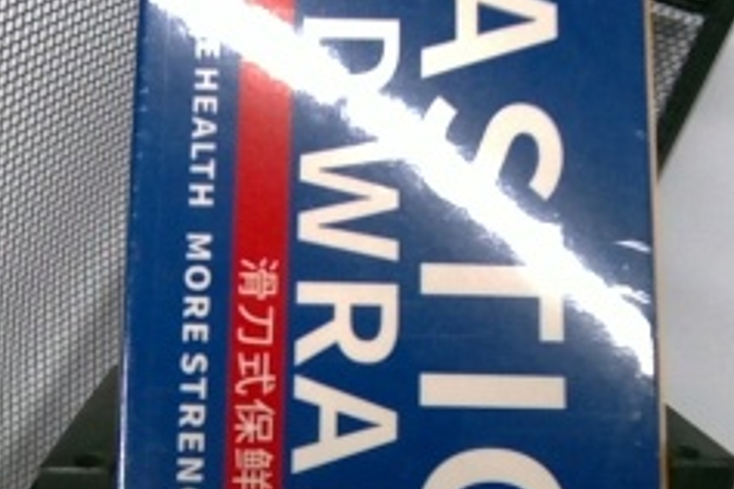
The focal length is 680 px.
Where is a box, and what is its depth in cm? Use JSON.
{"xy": [388, 348], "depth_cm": 6.8}
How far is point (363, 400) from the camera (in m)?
0.07
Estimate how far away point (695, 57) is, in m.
0.22
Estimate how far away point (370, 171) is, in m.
0.07
